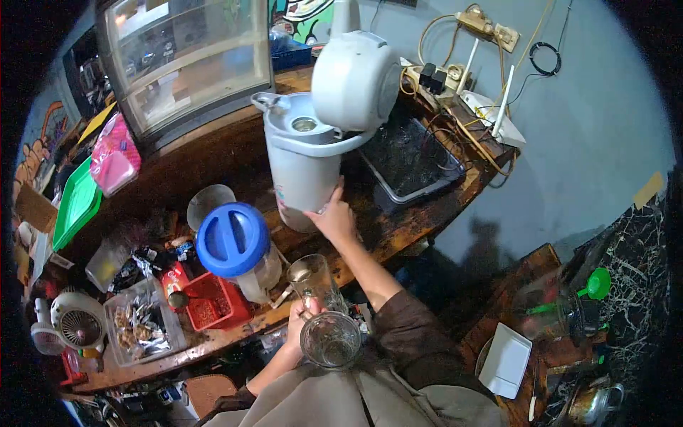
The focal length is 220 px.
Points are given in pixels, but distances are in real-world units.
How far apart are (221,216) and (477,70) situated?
795 mm

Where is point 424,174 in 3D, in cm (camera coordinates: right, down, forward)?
(22.8, -13.4, 61.3)

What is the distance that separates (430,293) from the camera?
1.235 meters

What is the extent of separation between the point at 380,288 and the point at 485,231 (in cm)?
72.5

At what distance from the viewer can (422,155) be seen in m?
0.644

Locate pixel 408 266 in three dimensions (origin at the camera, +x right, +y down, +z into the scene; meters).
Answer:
(0.378, 0.286, 1.301)

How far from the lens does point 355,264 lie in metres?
0.409

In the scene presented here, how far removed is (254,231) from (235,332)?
30.7cm

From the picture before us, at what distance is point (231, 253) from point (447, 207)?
692 millimetres

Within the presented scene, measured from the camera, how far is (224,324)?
423 mm

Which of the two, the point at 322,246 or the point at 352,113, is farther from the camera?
the point at 322,246

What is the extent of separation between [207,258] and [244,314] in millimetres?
233

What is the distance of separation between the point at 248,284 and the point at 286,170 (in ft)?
0.701

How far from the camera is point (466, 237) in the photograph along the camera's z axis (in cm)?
91.7

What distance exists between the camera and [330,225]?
1.513 feet

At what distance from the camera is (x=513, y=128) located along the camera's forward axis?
0.449 m

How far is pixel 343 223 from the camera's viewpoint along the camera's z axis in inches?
17.91

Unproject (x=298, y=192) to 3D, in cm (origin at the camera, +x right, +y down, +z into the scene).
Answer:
(-10.1, -5.7, 44.1)

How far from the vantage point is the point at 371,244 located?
2.008 ft
